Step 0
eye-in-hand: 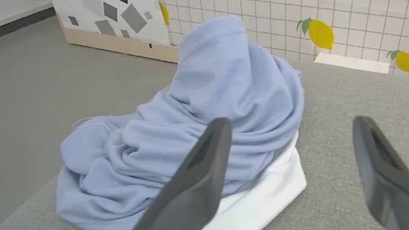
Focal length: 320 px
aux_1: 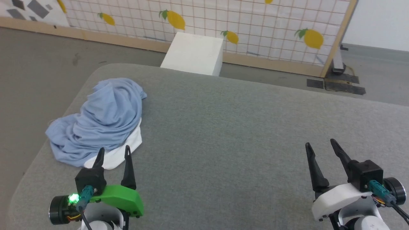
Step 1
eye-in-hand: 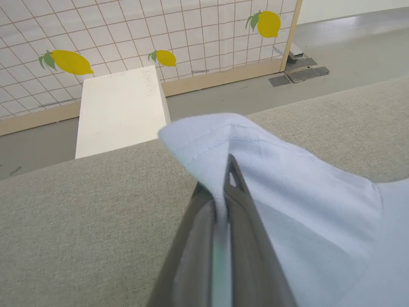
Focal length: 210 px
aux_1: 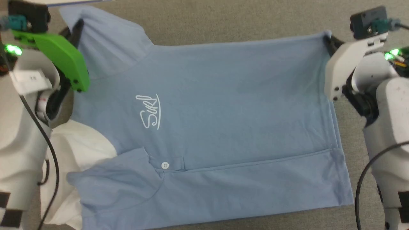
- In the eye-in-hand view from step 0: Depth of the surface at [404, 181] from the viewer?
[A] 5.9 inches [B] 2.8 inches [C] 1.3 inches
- [B] 2.8 inches
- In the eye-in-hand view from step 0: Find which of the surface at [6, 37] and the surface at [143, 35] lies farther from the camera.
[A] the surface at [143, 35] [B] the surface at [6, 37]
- [B] the surface at [6, 37]
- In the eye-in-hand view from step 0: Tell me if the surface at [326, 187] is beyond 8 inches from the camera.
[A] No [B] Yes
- [B] Yes
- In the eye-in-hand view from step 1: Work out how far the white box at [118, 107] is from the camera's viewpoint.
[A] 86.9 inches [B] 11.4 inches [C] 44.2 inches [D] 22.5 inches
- [D] 22.5 inches
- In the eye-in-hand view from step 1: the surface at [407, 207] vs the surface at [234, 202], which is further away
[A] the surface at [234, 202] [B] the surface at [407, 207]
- [B] the surface at [407, 207]
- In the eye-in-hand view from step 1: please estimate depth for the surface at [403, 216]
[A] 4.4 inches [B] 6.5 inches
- [B] 6.5 inches
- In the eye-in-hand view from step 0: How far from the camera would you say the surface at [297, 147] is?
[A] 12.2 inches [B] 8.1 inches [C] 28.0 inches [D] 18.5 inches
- [A] 12.2 inches
